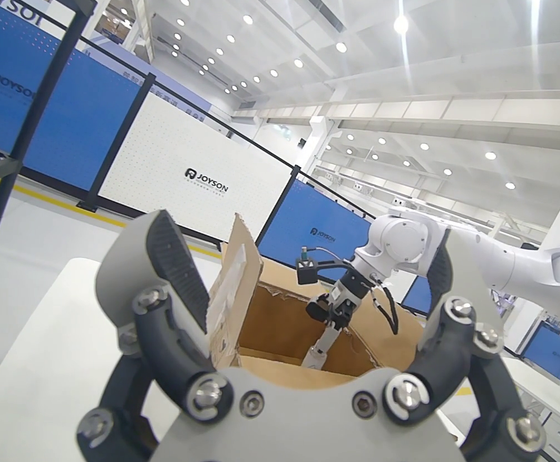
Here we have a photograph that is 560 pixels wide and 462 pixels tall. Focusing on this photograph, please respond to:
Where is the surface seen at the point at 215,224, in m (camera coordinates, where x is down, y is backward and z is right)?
(-0.062, -2.712, -0.627)

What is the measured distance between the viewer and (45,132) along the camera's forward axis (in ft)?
6.537

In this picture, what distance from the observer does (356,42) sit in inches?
255.76

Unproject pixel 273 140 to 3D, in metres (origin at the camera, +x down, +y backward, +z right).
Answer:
(-2.713, -7.929, -0.193)

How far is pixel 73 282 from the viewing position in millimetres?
549

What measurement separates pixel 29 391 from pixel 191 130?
230.1 centimetres

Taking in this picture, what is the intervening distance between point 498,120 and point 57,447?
26.299ft

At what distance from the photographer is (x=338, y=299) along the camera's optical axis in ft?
1.582

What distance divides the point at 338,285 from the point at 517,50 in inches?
301.65

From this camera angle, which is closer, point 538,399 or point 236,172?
point 538,399

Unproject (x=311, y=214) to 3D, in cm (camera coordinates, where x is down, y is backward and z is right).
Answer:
(-19.4, -307.1, 37.4)

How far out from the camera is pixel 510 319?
541.5 centimetres

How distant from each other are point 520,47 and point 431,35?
192.7 cm

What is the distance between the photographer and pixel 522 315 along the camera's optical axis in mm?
5255

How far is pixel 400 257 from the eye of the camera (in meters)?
0.443

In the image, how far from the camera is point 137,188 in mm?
2356

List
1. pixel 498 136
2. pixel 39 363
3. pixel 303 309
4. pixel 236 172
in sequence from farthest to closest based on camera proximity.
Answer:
pixel 498 136 > pixel 236 172 > pixel 303 309 > pixel 39 363

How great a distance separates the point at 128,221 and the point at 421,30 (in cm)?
725.8

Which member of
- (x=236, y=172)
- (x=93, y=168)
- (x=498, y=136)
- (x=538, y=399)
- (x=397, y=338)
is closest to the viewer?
(x=397, y=338)

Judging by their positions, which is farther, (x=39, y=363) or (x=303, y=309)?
(x=303, y=309)

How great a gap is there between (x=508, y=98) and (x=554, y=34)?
1581mm

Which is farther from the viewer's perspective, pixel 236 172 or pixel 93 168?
pixel 236 172

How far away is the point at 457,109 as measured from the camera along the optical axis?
608.0cm
